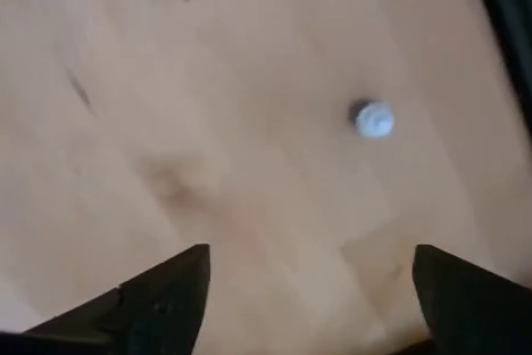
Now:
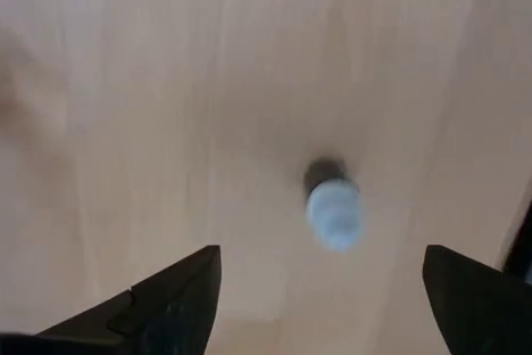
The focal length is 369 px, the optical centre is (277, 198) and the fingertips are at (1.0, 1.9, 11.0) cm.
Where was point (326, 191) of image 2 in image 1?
[364, 111]
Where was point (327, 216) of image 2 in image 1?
[371, 121]
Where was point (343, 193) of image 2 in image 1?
[374, 105]
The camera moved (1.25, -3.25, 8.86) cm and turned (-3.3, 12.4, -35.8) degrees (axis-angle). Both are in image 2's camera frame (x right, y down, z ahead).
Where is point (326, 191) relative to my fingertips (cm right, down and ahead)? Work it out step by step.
In image 1: (364, 111)
Lens distortion: small
Corrected for the turn = (364, 111) rotated by (3.3, -12.4, 35.8) degrees = (327, 136)
Shift in y = 136 - 191 = -55 px
Pixels from centre = 136 - 198 = -62 px
Depth = (focal length * move down - pixels from centre * move ahead) / shift = (369 * (-3.25) - (-62) * 8.86) / (-55) = (-1199.25 - (-549.32)) / (-55) = -649.93 / (-55) = 11.8 cm
Right of the camera = (x - centre x) * depth / focal length = (326 - 277) * 11.8 / 369 = 1.6 cm
Down from the camera = (y - centre y) * depth / focal length = (191 - 198) * 11.8 / 369 = -0.2 cm
From the fingertips = (right, down, depth) - fingertips = (1.6, -0.2, 11.8) - (1.0, 1.9, 11.0) = (0.6, -2.1, 0.8) cm
Between the fingers? no
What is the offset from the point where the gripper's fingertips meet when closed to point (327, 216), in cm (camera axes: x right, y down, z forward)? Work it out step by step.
In image 1: (371, 121)
Lens distortion: small
Corrected for the turn = (371, 121) rotated by (3.3, -12.4, 35.8) degrees = (327, 147)
Shift in y = 147 - 216 = -69 px
Pixels from centre = 147 - 198 = -51 px
Depth = (focal length * move down - pixels from centre * move ahead) / shift = (369 * (-3.25) - (-51) * 8.86) / (-69) = (-1199.25 - (-451.86)) / (-69) = -747.39 / (-69) = 10.8 cm
Right of the camera = (x - centre x) * depth / focal length = (327 - 277) * 10.8 / 369 = 1.5 cm
Down from the camera = (y - centre y) * depth / focal length = (216 - 198) * 10.8 / 369 = 0.5 cm
From the fingertips = (right, down, depth) - fingertips = (1.5, 0.5, 10.8) - (1.0, 1.9, 11.0) = (0.5, -1.4, -0.2) cm
Between the fingers? maybe
